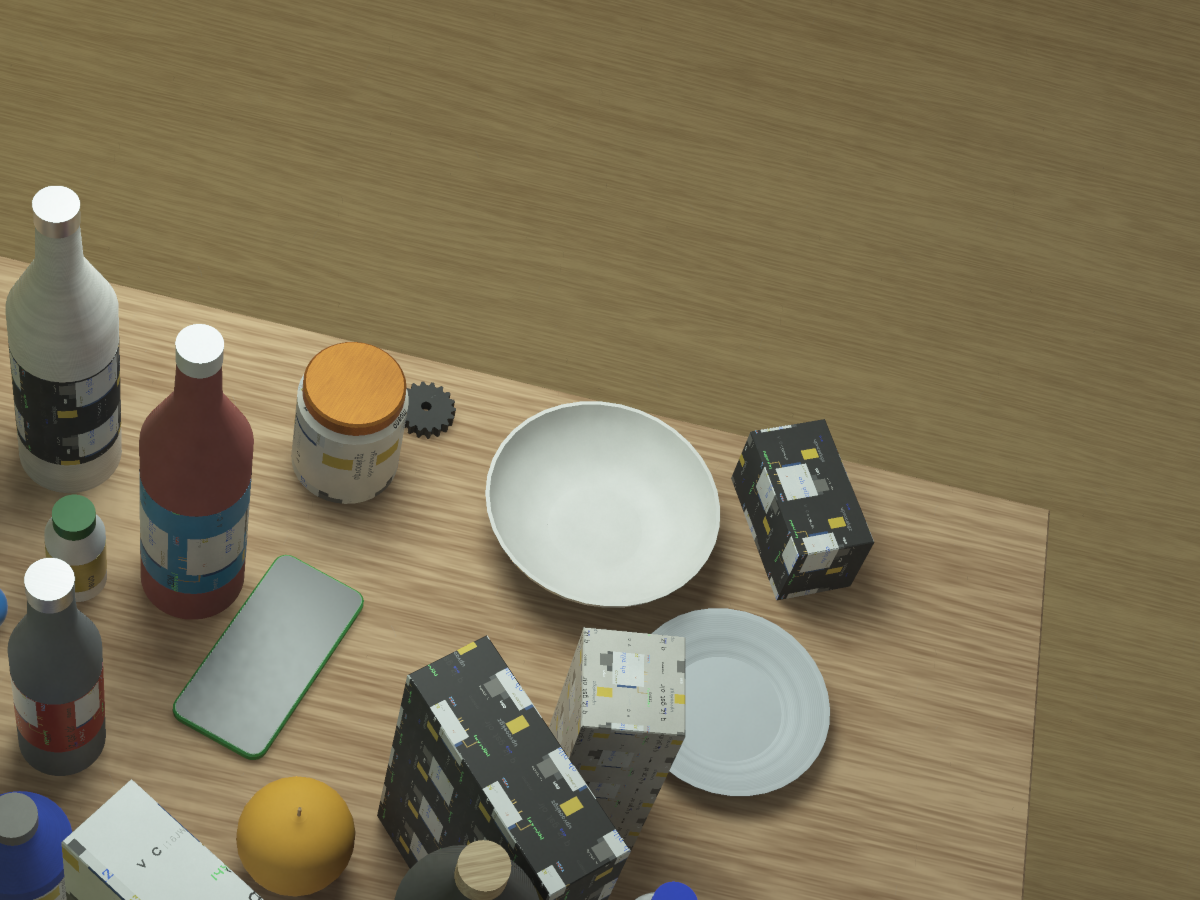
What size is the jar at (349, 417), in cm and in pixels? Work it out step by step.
Physical span ≈ 12.7 cm
Endpoints: (339, 502), (359, 342)
Apparent span = √((359 - 339)² + (502 - 342)²) = 161 px
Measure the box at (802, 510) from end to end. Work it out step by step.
Physical span ≈ 13.3 cm
Endpoints: (772, 428), (832, 589)
Apparent span = √((832 - 772)² + (589 - 428)²) = 172 px
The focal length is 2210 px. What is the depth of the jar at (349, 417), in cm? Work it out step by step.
Depth = focal length × physical span / apparent span = 2210 × 12.7 / 161 = 174.3 cm
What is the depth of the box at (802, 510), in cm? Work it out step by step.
Depth = focal length × physical span / apparent span = 2210 × 13.3 / 172 = 170.9 cm
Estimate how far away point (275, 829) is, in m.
1.471
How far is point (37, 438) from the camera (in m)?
1.602
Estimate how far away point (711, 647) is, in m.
1.674
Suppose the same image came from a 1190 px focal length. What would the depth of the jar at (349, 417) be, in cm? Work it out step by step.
Depth = focal length × physical span / apparent span = 1190 × 12.7 / 161 = 93.9 cm
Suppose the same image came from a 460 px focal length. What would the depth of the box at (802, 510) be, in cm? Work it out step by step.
Depth = focal length × physical span / apparent span = 460 × 13.3 / 172 = 35.6 cm
